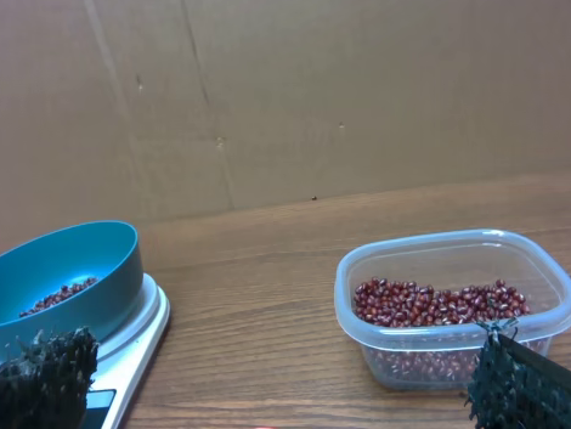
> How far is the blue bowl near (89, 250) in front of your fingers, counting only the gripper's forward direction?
12.0 inches
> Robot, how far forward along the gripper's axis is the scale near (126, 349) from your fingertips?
7.8 inches
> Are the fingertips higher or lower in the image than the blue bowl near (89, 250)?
lower
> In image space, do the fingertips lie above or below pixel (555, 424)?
above
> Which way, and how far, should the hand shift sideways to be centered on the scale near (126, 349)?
left by 5.9 inches
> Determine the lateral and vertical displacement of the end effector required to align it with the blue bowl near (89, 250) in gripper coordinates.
left by 8.9 inches and down by 6.1 inches
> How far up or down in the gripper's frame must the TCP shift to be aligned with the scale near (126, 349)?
down by 7.6 inches
